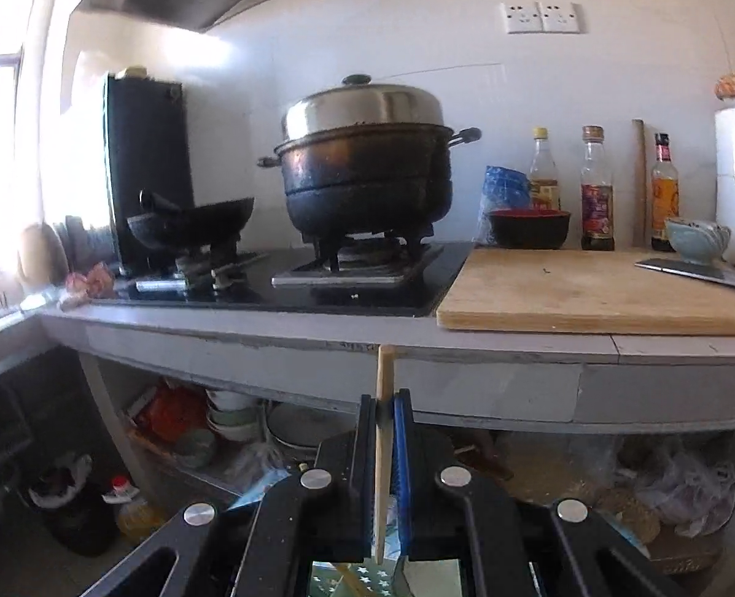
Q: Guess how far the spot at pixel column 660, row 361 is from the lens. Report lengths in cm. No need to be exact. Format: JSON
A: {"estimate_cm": 24}
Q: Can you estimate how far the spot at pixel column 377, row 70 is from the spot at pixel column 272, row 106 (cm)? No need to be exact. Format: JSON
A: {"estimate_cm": 32}
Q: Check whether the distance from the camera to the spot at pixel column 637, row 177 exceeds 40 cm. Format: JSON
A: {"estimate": true}
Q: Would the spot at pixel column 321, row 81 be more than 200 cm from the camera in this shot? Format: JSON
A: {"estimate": false}
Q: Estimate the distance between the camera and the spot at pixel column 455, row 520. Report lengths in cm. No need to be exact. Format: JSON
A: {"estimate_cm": 6}
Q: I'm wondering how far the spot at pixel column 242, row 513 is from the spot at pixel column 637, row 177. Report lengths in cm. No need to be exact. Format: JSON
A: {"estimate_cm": 87}
